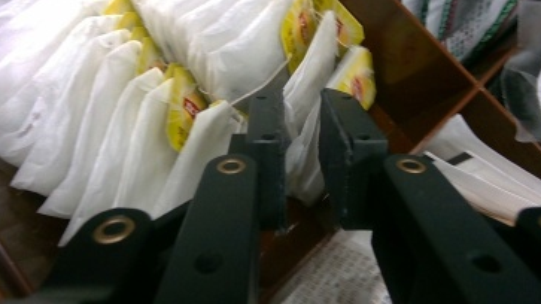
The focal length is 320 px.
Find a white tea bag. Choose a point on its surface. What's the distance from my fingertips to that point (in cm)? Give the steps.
Where the fingertips would meet: at (307, 131), depth ~ 11.2 cm
White tea bag: at (116, 70), depth ~ 10.0 cm
Forward = object depth - fingertip depth = 10.0 - 11.2 = -1.2 cm
Right of the fingertips ~ -6.0 cm
Down from the fingertips ~ -1.9 cm
Straight-line distance = sqrt(forward**2 + right**2 + down**2) = sqrt((-1.2)**2 + (-6.0)**2 + (-1.9)**2) = 6.4 cm
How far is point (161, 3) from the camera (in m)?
0.105
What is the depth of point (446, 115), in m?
0.098
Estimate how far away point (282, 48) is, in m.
0.118
